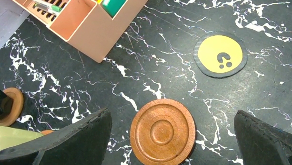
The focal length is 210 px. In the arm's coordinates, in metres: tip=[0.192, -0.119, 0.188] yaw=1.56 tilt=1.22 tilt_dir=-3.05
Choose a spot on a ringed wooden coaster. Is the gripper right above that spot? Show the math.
Ringed wooden coaster: pixel (163, 134)
Where the gripper would land: (205, 136)
Error right in the picture ~ -0.067 m
Error up in the picture ~ 0.004 m
Picture right, in the arm's axes = (cos(yaw), sin(yaw)) = (cos(1.56), sin(1.56)) = (0.011, 1.000)
Picture up, in the arm's axes = (-sin(yaw), cos(yaw)) = (-1.000, 0.011)
Move = error right * picture right + error up * picture up = -0.067 * (0.011, 1.000) + 0.004 * (-1.000, 0.011) = (-0.005, -0.067) m
Target = tip + move = (0.192, -0.119) + (-0.005, -0.067) = (0.187, -0.186) m
Length of the move = sqrt((-0.005)**2 + (-0.067)**2) = 0.067 m
Lined up (within 0.02 m)? 0.067 >= 0.02, so no
